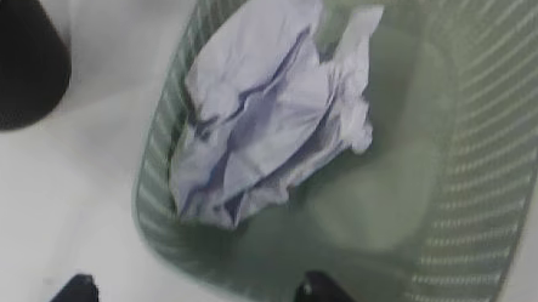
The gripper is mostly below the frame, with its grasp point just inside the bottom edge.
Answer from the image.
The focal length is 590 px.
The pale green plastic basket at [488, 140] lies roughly 232 mm from the fingertips.
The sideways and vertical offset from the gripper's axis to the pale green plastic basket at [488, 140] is 150 mm right and 39 mm down.
